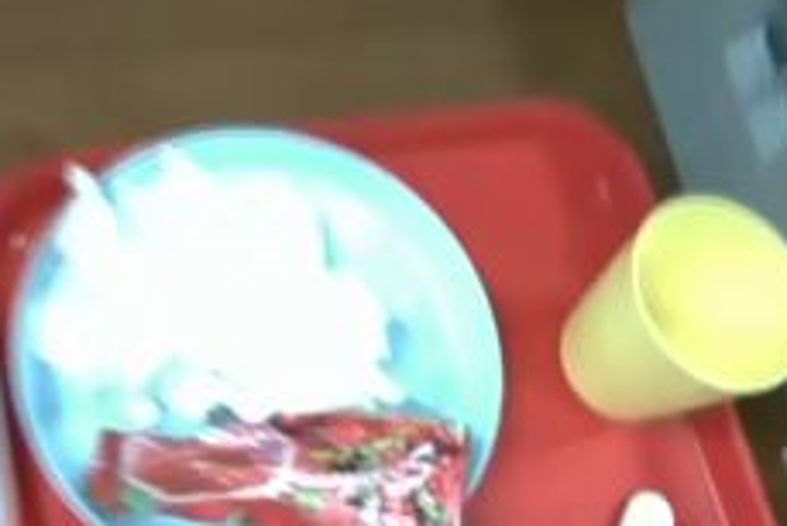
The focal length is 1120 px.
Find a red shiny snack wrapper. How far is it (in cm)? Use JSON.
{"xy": [341, 483], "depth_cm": 40.6}
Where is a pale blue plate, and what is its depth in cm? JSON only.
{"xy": [396, 242], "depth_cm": 46.6}
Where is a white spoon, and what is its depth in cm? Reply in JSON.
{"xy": [647, 520], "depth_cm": 45.8}
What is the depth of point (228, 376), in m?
0.43
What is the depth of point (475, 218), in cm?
49.2
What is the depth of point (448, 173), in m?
0.49
